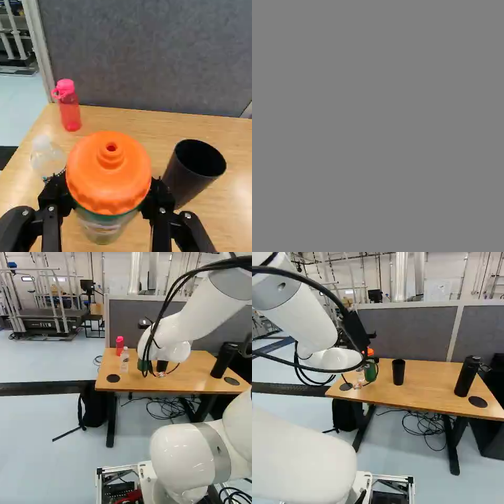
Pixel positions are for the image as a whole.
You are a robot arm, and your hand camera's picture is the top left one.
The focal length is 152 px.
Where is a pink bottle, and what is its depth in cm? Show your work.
Location: (70, 112)
Edges: (60, 79), (73, 131)
Apparent size = sqrt((73 - 60)**2 + (131 - 79)**2) = 54 px
Real size ~ 17.4 cm
Depth = focal length * real size / apparent size = 152 * 17.4 / 54 = 49.0 cm
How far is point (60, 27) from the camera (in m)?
0.494
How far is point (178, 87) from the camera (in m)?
0.599
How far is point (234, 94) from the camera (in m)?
0.597
